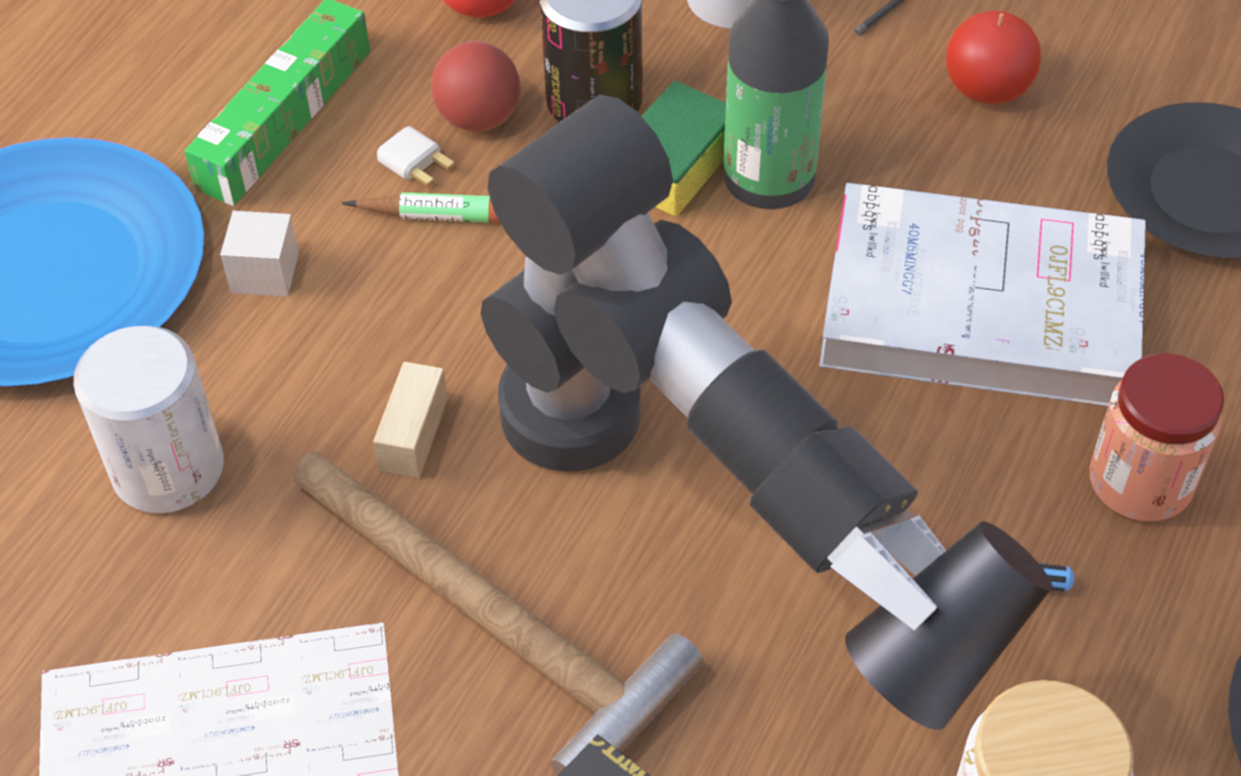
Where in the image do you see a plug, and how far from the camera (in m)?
(412, 155), 1.421 m

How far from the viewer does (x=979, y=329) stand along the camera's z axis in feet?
4.25

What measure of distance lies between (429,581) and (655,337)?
22.6 cm

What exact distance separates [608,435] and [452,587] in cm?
14.5

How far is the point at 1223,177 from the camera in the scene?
141.4cm

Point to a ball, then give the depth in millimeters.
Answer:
[475,86], 1406 millimeters

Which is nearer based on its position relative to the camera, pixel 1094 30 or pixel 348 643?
pixel 348 643

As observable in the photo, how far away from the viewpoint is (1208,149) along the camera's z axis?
1.43 meters

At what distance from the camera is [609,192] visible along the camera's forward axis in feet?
3.48

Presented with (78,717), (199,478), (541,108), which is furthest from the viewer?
(541,108)

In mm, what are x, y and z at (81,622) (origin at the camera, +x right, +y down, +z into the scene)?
(-337, 147, 1203)

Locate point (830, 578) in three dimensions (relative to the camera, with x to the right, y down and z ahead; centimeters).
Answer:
(13.3, 12.0, 121.6)

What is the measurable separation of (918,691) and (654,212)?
1.586ft

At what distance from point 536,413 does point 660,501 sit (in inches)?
3.89

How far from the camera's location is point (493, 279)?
1369 millimetres

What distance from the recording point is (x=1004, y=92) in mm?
1434

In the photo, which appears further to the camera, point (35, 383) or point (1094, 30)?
point (1094, 30)

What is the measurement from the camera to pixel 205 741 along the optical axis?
1152 millimetres

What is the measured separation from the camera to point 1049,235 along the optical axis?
1.34 meters
